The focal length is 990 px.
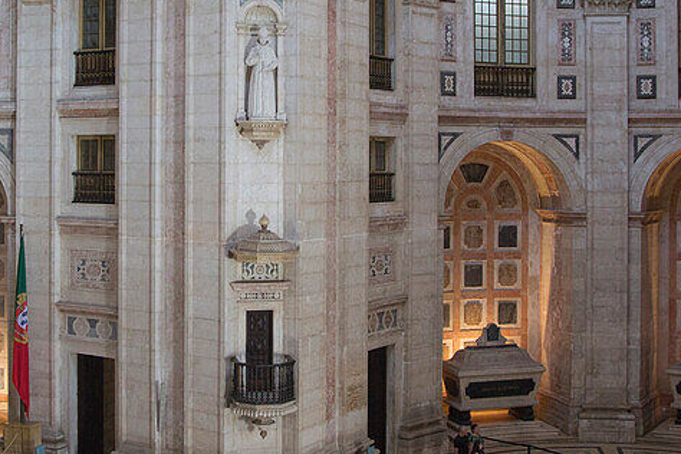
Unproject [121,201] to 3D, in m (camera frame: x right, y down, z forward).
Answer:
(-4.45, -0.52, 19.94)

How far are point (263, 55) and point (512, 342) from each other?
1176cm

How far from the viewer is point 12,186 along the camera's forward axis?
21.8 metres

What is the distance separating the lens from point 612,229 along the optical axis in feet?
82.4

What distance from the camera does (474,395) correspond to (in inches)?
1001

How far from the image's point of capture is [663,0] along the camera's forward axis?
2474cm

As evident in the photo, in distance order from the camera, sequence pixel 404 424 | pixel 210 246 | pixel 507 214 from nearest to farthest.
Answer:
pixel 210 246 → pixel 404 424 → pixel 507 214

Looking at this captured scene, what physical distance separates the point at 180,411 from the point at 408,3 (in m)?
10.4

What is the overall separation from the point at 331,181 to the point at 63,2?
7.15 metres

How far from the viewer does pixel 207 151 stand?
18988 mm

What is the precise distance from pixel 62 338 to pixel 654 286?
1499 centimetres

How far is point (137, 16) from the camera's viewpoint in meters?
19.6

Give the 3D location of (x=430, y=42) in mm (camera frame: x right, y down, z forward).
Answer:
(2105, -4357, 23203)

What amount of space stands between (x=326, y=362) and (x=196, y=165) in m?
4.70

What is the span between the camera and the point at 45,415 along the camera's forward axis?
21511mm

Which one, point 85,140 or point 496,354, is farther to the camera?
point 496,354

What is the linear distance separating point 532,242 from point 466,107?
4683 mm

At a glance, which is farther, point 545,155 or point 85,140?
point 545,155

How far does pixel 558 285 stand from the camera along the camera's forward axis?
25.8 metres

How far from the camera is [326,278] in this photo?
19.9m

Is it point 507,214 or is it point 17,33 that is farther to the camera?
point 507,214

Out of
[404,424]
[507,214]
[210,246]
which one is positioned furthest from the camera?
[507,214]

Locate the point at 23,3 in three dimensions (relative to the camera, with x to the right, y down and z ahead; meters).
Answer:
(-7.04, -4.96, 21.35)
